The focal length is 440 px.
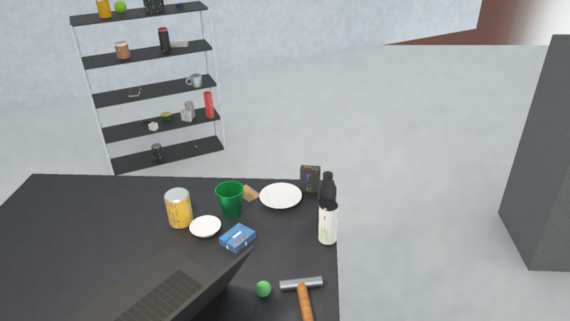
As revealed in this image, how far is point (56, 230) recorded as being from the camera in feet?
4.45

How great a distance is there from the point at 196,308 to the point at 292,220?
0.46m

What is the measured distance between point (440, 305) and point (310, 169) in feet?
3.84

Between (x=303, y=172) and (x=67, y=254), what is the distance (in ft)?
2.48

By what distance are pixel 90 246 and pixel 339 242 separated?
1.52 meters

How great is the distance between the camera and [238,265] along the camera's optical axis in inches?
39.75

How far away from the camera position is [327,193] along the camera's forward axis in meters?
1.28

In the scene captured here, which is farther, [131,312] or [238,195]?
[238,195]

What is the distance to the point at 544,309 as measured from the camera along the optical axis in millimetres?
2087

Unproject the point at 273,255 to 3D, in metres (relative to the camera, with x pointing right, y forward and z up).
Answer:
(-0.034, 1.244, -0.270)

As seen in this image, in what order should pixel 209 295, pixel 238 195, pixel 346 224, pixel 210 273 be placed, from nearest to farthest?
pixel 209 295
pixel 210 273
pixel 238 195
pixel 346 224

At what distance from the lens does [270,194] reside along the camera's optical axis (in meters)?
1.48

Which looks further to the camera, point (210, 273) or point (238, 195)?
point (238, 195)

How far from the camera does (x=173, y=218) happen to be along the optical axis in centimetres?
132.4

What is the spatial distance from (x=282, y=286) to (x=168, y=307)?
28.6 cm

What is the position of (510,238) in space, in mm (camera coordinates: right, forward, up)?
(1296, 2503, -448)

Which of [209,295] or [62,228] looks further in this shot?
[62,228]

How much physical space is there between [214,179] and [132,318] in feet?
2.00

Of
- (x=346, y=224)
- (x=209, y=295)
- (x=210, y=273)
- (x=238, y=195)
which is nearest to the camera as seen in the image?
(x=209, y=295)

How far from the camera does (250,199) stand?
4.809 feet

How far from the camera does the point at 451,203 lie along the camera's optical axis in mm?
2784

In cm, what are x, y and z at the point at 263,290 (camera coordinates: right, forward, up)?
(-5.5, 109.7, -32.6)

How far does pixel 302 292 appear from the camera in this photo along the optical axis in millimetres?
1098
